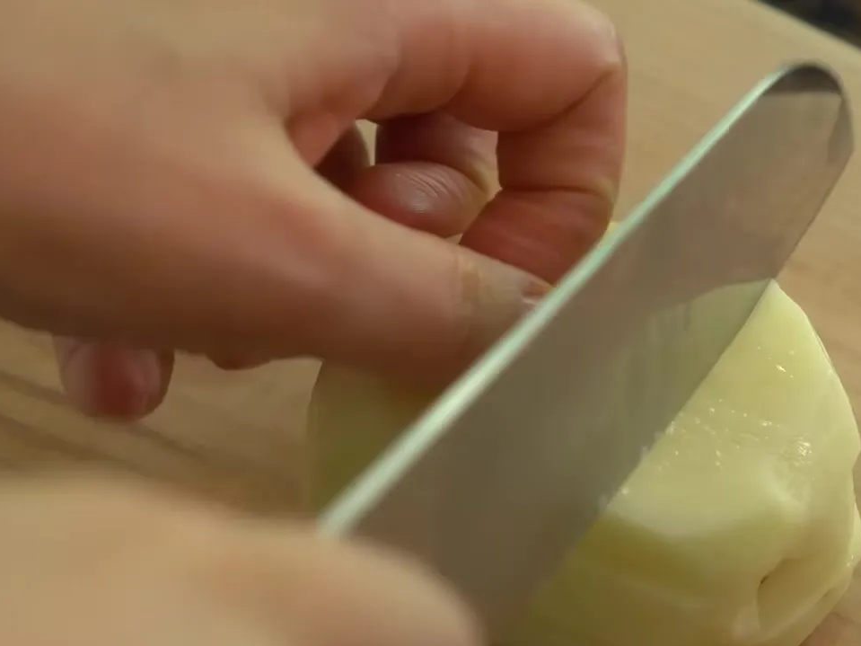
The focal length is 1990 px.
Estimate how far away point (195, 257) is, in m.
0.243
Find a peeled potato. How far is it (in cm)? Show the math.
Position in the image: (676, 524)
Opposite edges: (320, 503), (857, 518)
Apparent span = √((857 − 320)² + (518 − 503)²) = 537 px
Physical span ≈ 8.0 cm
Distance = focal length × physical span / apparent span = 1990 × 8.0 / 537 = 29.6 cm
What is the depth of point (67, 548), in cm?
17.1
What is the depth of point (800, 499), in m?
0.295
